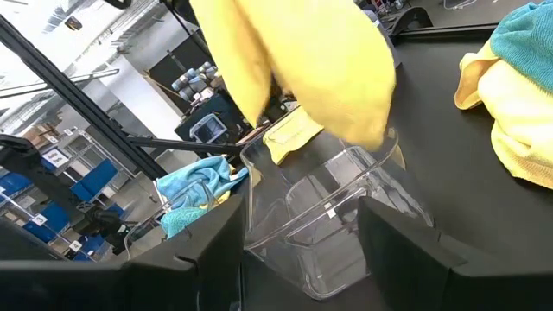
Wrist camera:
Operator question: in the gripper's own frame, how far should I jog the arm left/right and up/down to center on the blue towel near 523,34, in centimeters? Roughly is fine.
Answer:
25 cm right / 8 cm up
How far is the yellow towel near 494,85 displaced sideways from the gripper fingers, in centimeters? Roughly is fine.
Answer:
23 cm right
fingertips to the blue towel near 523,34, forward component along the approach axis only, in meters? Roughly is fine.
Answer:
0.22 m
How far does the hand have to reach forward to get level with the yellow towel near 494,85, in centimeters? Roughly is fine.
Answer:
21 cm
